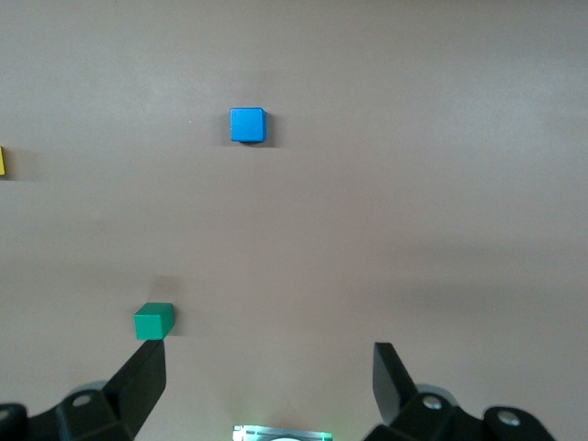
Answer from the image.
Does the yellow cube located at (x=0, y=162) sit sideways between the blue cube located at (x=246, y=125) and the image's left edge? Yes
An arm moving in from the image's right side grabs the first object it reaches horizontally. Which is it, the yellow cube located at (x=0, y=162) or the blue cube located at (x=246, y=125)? The blue cube
